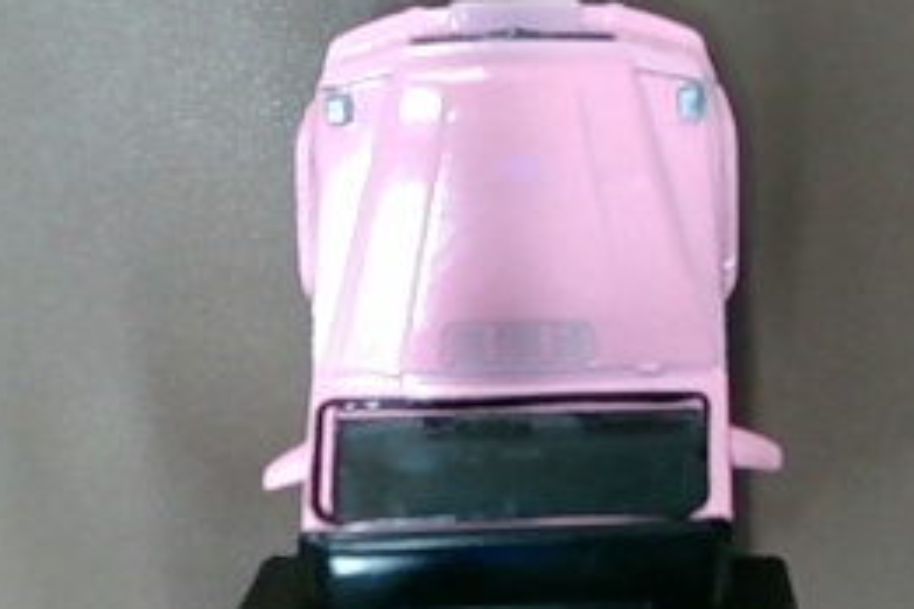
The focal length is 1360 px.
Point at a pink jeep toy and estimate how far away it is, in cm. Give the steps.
Position in the image: (513, 159)
Edges: (509, 0), (523, 518)
Size in the image = √((523 − 509)² + (518 − 0)²) = 518 px
True size ≈ 5.8 cm
Distance = focal length × true size / size in the image = 1360 × 5.8 / 518 = 15.2 cm
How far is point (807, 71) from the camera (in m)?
0.18
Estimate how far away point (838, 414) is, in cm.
18.3
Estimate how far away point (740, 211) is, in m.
0.18
